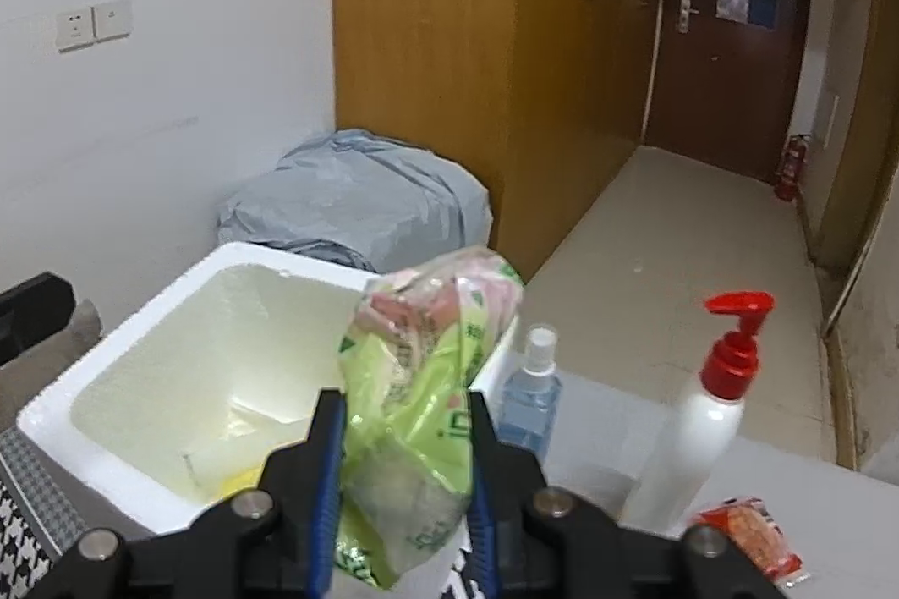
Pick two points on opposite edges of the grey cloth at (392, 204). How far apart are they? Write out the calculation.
Actual size ≈ 66.5 cm
Edges: (253, 179), (491, 223)
Size in pixels = sqrt((491 - 253)^2 + (223 - 179)^2) = 242 px
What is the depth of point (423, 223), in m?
1.234
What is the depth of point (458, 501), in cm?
8.7
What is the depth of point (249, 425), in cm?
31.6
